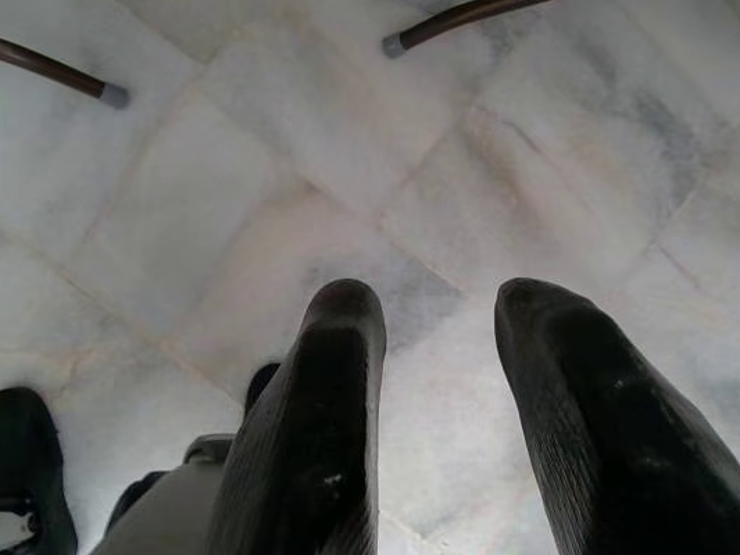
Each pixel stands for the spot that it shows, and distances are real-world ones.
So how far is the spot at (537, 214) from the spot at (468, 285)? -> 126 millimeters.
Of the two, the spot at (468, 285) and the spot at (574, 297), which is closest to the camera? -> The spot at (574, 297).
Where along the depth axis is the spot at (537, 214), counting from the camera? -> 685 millimeters.
What's the spatial distance between the spot at (222, 149) and the spot at (192, 315)? -> 204 millimeters.
Report the depth value at the spot at (554, 77). -> 705 millimeters.
Distance of the spot at (192, 315) from camera < 1000 millimeters? -> Yes.
